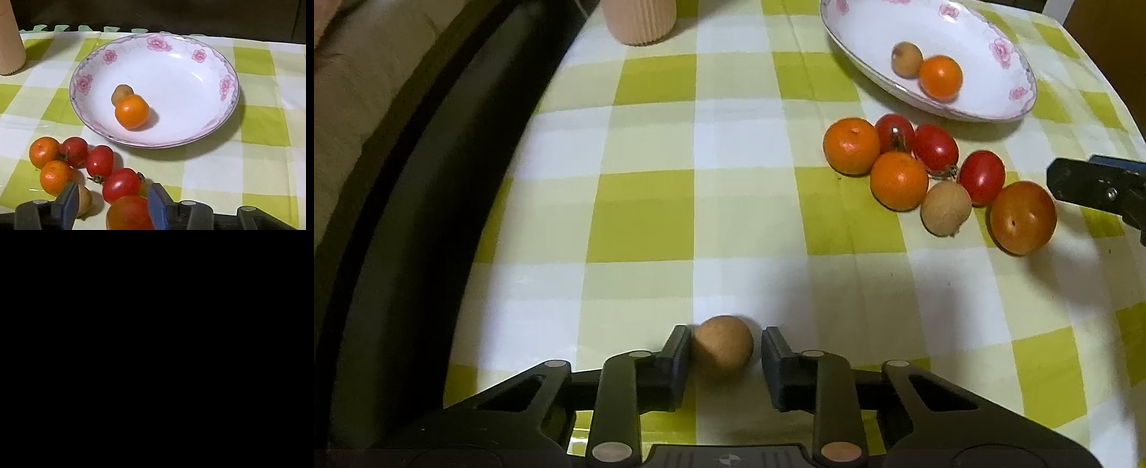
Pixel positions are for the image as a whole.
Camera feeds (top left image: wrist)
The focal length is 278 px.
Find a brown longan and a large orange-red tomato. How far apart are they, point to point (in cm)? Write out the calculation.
Brown longan: pixel (122, 94), depth ~ 28.5 cm
Large orange-red tomato: pixel (129, 222), depth ~ 18.7 cm
Gap across the image ~ 10.0 cm
Depth gap = 28.5 - 18.7 = 9.8 cm
Straight-line distance = sqrt(gap across the image**2 + depth gap**2) = sqrt(10.0**2 + 9.8**2) = 14.0 cm
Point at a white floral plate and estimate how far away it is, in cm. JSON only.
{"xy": [184, 60], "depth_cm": 33.3}
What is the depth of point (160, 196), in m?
0.115
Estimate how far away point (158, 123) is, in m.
0.281
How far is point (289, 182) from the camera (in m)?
0.217
